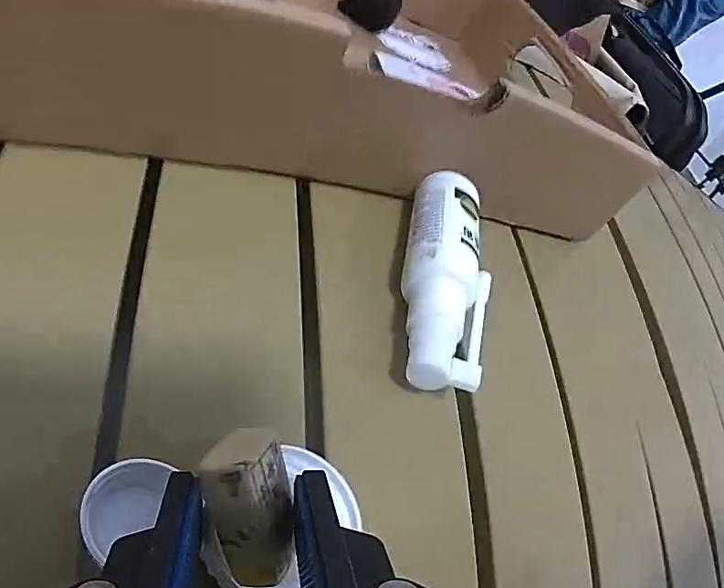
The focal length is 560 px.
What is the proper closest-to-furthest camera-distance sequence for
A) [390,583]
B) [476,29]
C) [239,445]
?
[390,583]
[239,445]
[476,29]

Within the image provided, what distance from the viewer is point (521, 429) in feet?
0.672

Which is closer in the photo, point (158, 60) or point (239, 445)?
point (239, 445)

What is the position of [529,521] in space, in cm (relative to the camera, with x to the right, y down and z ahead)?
(6.3, 7.8, 18.2)

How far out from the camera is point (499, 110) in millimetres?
211

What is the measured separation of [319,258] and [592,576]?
6.30 inches

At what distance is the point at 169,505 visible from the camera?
92mm

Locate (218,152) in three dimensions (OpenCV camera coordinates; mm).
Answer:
(-51, -53, 198)

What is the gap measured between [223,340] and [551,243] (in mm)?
203

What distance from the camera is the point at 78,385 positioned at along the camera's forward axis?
0.133 m

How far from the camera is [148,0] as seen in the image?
0.140m

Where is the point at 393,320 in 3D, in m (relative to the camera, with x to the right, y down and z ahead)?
(0.012, 0.009, 0.203)

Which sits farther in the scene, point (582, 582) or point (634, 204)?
point (634, 204)

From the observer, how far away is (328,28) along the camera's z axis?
165mm

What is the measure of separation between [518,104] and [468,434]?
12.7 cm

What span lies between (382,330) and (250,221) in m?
0.060

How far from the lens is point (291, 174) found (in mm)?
219

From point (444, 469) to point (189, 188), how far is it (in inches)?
5.15

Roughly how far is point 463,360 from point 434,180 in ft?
0.261

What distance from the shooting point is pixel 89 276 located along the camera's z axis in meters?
0.153

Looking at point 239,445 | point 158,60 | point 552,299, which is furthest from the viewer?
point 552,299

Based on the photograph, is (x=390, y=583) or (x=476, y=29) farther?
(x=476, y=29)

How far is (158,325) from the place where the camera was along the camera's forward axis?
0.155 m
